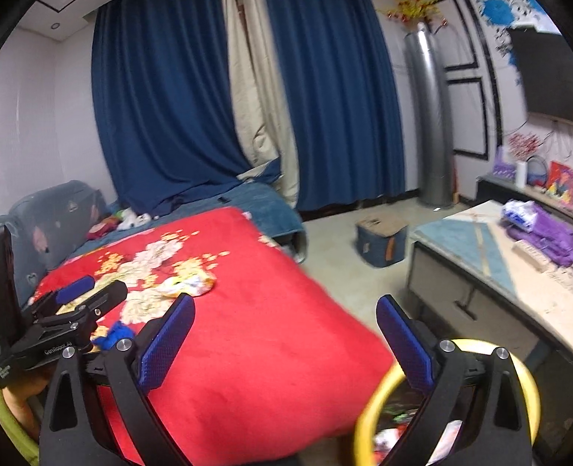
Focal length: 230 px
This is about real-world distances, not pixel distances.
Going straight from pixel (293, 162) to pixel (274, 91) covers 0.63 m.
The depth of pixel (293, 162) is 1.87 m.
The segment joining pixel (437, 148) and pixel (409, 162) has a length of 0.38 m.
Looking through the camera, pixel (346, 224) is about 1.90 m away.
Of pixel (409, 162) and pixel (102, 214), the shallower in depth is pixel (102, 214).
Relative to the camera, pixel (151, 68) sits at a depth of 1.23 m.
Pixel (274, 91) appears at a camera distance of 1.53 m.
